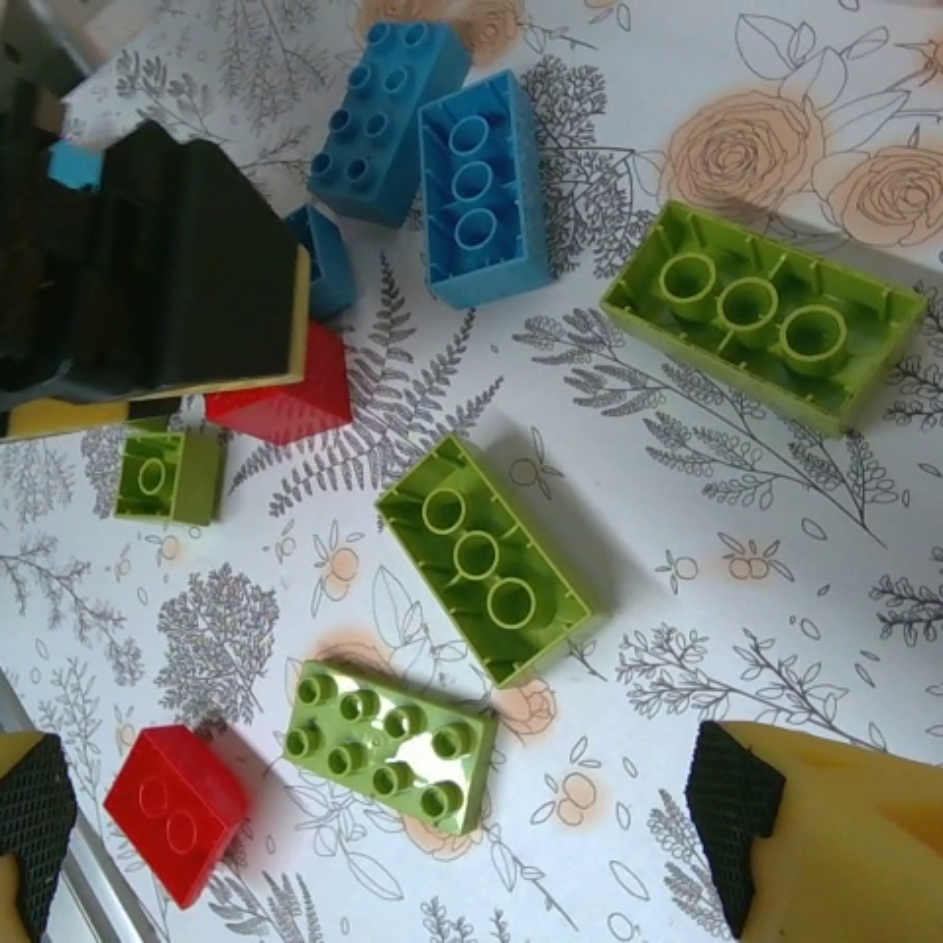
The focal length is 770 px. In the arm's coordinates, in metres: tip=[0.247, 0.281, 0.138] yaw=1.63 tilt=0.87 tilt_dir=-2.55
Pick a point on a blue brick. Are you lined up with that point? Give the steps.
Blue brick: at (480, 158)
Where the gripper would land if lowered straight down: (633, 720)
Error right in the image ≈ -0.021 m
Error up in the image ≈ 0.164 m
Image right, in the arm's axes = (cos(yaw), sin(yaw)) = (cos(1.63), sin(1.63)) = (-0.059, 0.998)
Image up, in the arm's axes = (-sin(yaw), cos(yaw)) = (-0.998, -0.059)
Move = error right × image right + error up × image up = -0.021 × (-0.059, 0.998) + 0.164 × (-0.998, -0.059) = (-0.162, -0.031) m
Goal = tip + move = (0.247, 0.281) + (-0.162, -0.031) = (0.085, 0.250) m
Length of the move = √((-0.162)² + (-0.031)²) = 0.165 m
Lined up (within 0.02 m)? 0.165 ≥ 0.02, so no
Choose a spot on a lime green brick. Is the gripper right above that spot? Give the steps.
Lime green brick: at (794, 329)
Where the gripper would land if lowered straight down: (633, 720)
Error right in the image ≈ 0.052 m
Error up in the image ≈ 0.087 m
Image right, in the arm's axes = (cos(yaw), sin(yaw)) = (cos(1.63), sin(1.63)) = (-0.059, 0.998)
Image up, in the arm's axes = (-sin(yaw), cos(yaw)) = (-0.998, -0.059)
Move = error right × image right + error up × image up = 0.052 × (-0.059, 0.998) + 0.087 × (-0.998, -0.059) = (-0.090, 0.047) m
Goal = tip + move = (0.247, 0.281) + (-0.090, 0.047) = (0.157, 0.328) m
Length of the move = √((-0.090)² + 0.047²) = 0.102 m
Lined up (within 0.02 m)? 0.102 ≥ 0.02, so no
